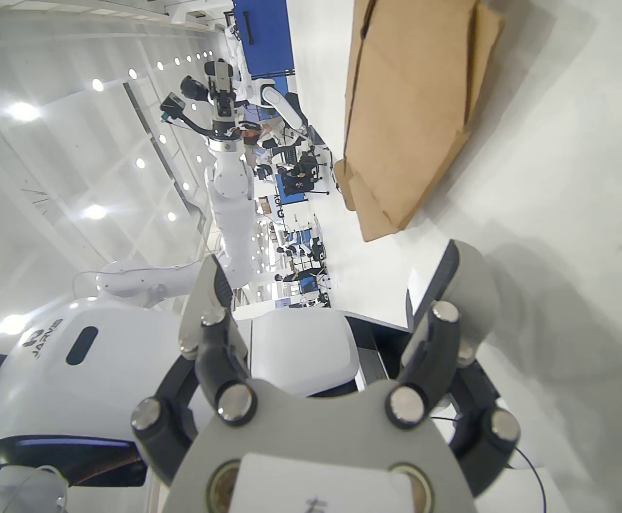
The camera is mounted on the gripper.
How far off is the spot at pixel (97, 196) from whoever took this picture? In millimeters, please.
3756 millimeters.

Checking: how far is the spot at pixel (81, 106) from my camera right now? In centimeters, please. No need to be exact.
336 centimeters.

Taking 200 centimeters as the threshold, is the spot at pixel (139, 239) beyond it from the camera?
Yes.

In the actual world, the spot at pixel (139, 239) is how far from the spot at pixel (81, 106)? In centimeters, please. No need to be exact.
255 centimeters.

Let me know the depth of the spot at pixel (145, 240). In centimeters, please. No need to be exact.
492 centimeters.

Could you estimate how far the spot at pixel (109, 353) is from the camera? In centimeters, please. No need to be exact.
35 centimeters.

